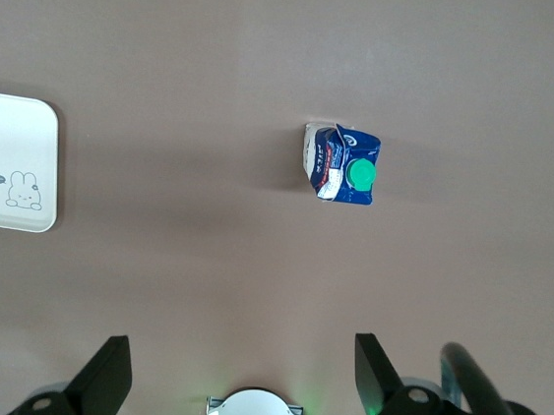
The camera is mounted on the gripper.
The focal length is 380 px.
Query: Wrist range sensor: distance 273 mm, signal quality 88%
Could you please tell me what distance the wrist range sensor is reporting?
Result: 273 mm
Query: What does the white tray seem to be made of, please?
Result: It seems to be made of smooth plastic.
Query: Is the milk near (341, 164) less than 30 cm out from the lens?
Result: no
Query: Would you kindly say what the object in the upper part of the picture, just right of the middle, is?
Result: It is a small blue and white drink carton with a green cap.
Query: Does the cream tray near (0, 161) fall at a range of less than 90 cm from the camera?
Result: yes
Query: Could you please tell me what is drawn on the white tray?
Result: A cartoon rabbit
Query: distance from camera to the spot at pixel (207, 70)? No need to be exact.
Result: It's about 57 cm away.
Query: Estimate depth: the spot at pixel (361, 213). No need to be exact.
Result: About 64 cm.
